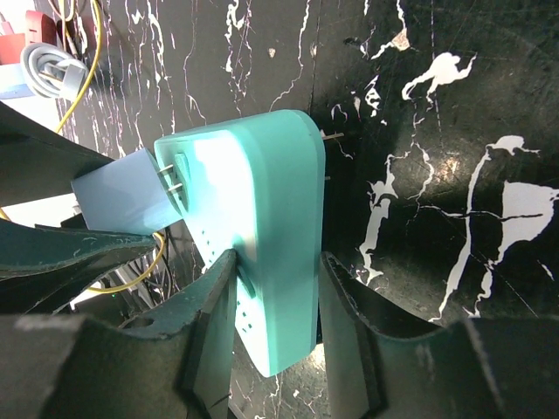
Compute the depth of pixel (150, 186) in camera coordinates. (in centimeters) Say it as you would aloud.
Eighteen centimetres.
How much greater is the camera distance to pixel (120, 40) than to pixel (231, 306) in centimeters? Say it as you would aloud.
Seventeen centimetres.
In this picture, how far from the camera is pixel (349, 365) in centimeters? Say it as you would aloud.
Seven centimetres.
